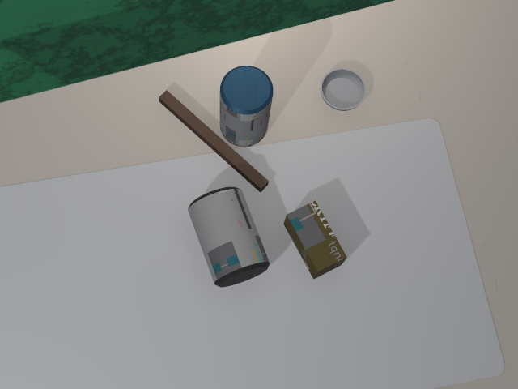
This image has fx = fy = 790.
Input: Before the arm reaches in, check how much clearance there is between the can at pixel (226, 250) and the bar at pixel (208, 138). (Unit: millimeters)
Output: Around 28 mm
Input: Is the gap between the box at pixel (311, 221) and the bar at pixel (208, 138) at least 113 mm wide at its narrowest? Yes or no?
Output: No
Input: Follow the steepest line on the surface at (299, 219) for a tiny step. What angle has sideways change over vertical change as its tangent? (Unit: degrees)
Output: Around 90 deg
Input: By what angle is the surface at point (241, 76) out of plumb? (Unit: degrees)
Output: Around 90 deg
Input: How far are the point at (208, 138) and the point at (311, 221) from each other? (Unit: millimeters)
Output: Around 183 mm
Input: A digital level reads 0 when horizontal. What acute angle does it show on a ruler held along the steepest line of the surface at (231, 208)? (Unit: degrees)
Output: Around 19 deg
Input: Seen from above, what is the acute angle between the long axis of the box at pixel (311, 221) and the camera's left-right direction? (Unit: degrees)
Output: Around 63 deg
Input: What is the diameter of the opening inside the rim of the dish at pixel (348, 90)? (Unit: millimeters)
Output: Around 59 mm
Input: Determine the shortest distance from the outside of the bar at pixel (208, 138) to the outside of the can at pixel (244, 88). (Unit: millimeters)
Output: Around 7 mm
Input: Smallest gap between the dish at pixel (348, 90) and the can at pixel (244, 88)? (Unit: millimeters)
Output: Around 82 mm
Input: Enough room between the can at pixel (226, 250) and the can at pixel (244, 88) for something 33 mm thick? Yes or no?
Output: Yes
